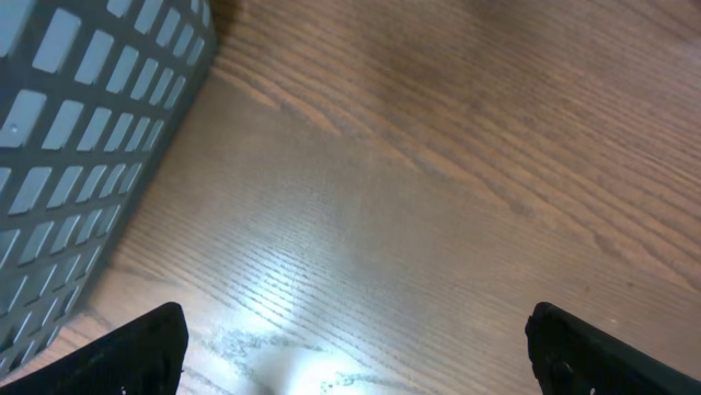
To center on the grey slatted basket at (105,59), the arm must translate left.
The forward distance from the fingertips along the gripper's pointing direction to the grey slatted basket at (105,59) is 0.118 m.
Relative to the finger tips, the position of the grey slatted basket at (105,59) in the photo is higher.
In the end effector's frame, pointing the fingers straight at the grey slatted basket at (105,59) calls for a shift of 0.123 m left and 0.057 m up.
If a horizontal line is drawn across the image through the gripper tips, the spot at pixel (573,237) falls above it.
